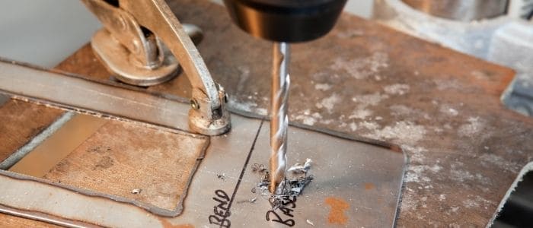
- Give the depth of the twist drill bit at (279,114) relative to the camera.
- About 462 millimetres from the camera.
